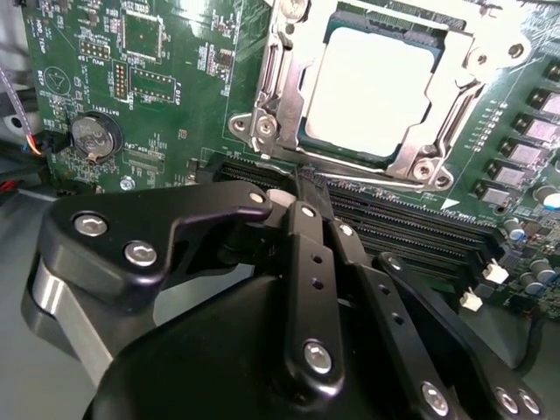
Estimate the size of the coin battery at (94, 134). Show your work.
True size ≈ 2.2 cm
Opposite edges: (80, 115), (110, 155)
Size in the image = √((110 − 80)² + (155 − 115)²) = 50 px
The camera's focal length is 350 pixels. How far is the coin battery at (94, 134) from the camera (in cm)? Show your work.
Depth = focal length × true size ÷ size in the image = 350 × 2.2 ÷ 50 = 15.4 cm
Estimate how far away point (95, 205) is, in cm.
8.1
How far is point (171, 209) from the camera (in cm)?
9.1
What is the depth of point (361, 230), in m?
0.17
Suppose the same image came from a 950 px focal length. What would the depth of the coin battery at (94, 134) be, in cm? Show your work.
Depth = focal length × true size ÷ size in the image = 950 × 2.2 ÷ 50 = 41.8 cm
